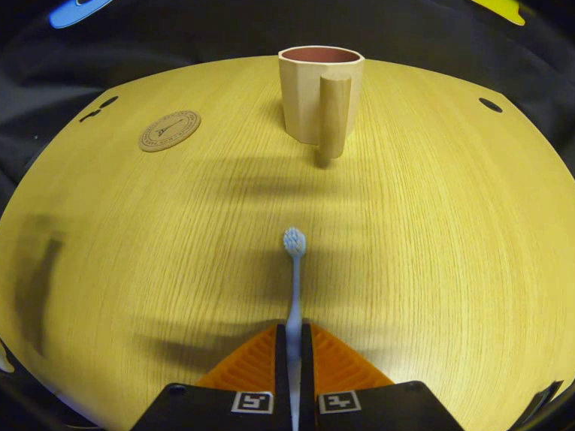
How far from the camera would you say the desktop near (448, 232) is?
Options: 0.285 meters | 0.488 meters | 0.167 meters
0.167 meters
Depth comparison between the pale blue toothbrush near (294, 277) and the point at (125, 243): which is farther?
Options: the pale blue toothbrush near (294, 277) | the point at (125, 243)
the point at (125, 243)
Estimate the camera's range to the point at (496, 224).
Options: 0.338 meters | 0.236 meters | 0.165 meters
0.165 meters
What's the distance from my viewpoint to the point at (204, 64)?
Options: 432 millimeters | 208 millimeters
432 millimeters
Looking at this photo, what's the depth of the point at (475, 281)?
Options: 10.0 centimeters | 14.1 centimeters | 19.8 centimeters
14.1 centimeters
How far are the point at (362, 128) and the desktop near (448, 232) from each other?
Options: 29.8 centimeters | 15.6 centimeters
15.6 centimeters
